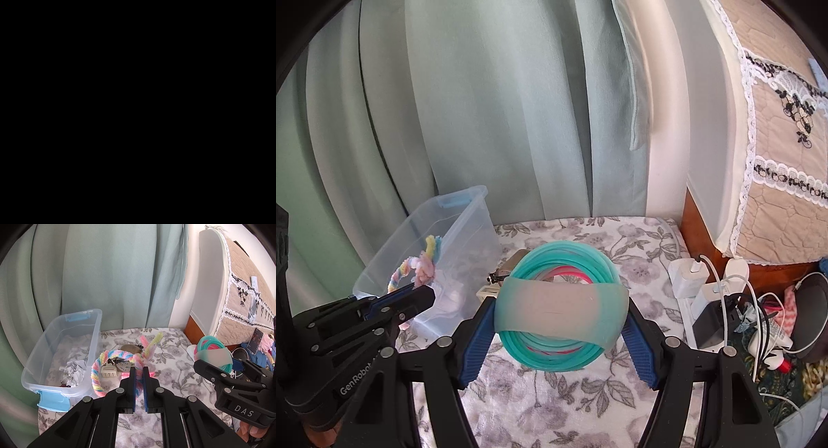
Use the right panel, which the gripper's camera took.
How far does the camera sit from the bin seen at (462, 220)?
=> 12.3 in
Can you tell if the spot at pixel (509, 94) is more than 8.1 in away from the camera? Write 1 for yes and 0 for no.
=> 1
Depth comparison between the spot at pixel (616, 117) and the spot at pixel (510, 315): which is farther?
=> the spot at pixel (616, 117)
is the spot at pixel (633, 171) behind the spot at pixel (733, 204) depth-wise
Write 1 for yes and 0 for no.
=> 1
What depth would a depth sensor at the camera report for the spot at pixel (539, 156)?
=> 14.9 in
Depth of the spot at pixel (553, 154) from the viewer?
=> 14.7 in
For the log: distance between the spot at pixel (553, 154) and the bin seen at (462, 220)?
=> 8.0 in
